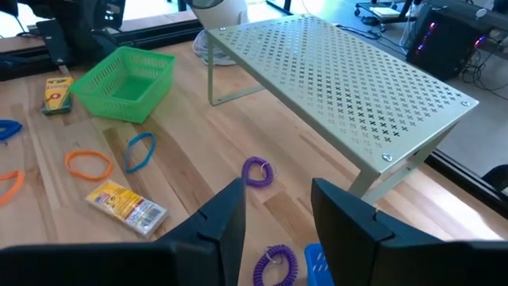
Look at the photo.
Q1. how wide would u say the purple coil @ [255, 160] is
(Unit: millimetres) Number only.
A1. 46

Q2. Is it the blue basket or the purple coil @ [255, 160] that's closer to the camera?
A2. blue basket

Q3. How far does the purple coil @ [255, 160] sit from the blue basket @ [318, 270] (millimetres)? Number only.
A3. 187

